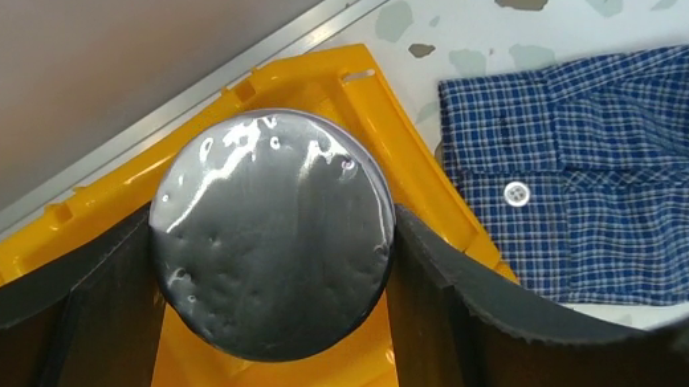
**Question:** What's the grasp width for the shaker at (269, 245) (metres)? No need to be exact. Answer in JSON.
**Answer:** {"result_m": 0.06}

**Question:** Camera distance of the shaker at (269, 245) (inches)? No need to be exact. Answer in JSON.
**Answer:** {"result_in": 5}

